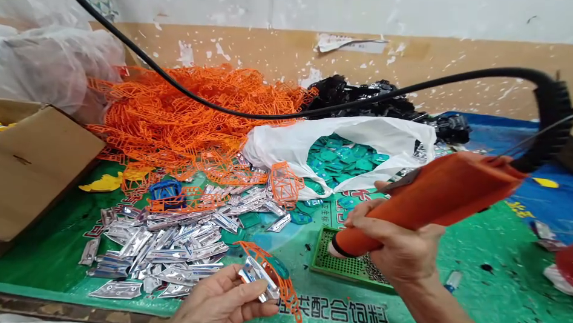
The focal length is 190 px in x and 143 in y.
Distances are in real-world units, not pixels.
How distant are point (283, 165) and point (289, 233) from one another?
0.593 ft

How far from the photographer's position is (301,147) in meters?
0.42

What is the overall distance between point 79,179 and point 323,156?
549mm

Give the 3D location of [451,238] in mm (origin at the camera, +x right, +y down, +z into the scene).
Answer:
(302, 187, 331)

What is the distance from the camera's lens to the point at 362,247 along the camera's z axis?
0.689 ft

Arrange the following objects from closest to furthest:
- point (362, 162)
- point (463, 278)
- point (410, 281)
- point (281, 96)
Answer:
point (410, 281)
point (463, 278)
point (362, 162)
point (281, 96)

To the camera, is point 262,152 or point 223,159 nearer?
point 262,152

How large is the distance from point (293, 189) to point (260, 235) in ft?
0.43

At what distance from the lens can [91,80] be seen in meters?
0.47

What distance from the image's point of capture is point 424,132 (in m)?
0.45

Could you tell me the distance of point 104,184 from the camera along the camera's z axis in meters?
0.41

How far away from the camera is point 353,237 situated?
8.42 inches

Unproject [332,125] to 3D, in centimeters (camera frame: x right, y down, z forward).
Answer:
(10.1, -10.4, 44.8)

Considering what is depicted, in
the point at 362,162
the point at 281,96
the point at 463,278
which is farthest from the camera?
the point at 281,96

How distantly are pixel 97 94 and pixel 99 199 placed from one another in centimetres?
34.1

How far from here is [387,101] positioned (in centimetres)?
67.0

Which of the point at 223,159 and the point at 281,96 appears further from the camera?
the point at 281,96

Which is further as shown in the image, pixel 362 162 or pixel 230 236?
pixel 362 162

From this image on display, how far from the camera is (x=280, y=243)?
31.0 centimetres

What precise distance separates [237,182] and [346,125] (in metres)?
0.30

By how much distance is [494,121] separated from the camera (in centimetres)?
81.9

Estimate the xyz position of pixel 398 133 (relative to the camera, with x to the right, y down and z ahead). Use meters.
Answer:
(0.268, -0.087, 0.484)

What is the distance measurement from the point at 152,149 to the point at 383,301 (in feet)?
2.00
